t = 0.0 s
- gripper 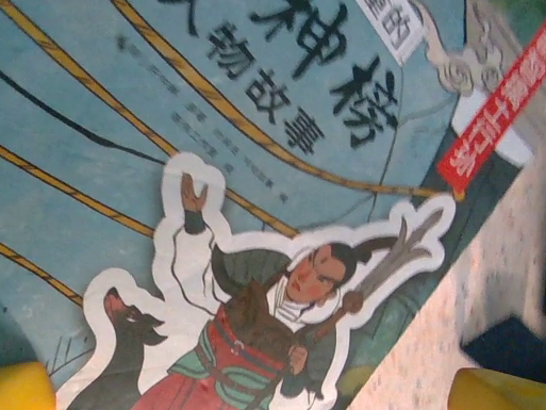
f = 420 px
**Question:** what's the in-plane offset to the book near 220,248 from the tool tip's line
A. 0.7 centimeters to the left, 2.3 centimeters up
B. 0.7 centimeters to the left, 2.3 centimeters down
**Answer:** A.

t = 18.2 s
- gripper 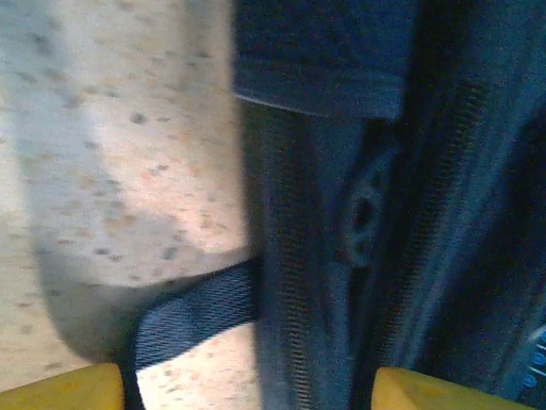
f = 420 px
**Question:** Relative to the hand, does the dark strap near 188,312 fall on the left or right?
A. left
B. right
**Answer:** A.

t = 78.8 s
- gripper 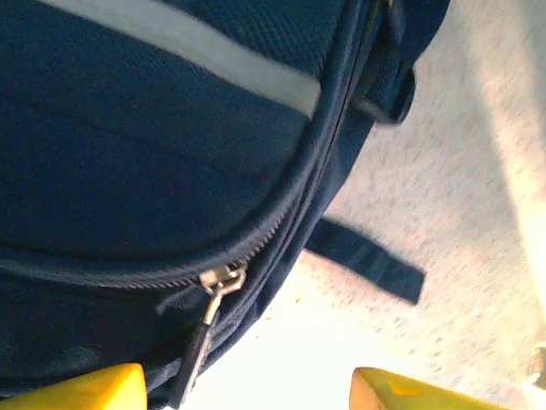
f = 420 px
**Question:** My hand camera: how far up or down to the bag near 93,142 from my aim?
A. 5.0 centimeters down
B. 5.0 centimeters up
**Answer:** B.

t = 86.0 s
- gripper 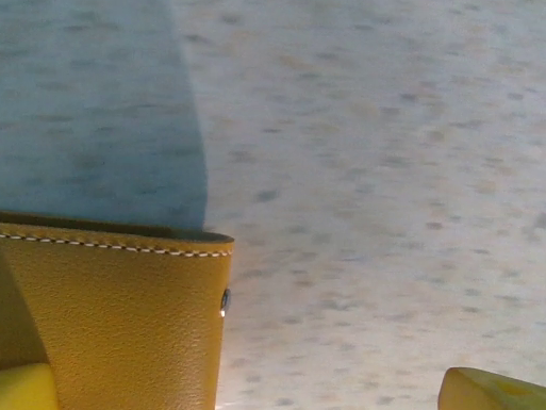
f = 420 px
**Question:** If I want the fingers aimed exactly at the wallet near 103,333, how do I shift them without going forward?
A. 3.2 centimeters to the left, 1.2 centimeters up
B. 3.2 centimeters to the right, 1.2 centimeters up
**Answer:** A.

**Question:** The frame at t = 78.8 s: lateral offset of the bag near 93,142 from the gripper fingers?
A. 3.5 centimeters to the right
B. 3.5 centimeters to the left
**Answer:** B.

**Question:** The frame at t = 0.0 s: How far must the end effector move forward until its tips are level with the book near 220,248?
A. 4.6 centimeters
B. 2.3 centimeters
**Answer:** B.

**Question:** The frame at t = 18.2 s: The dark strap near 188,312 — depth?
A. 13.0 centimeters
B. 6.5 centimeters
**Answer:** A.

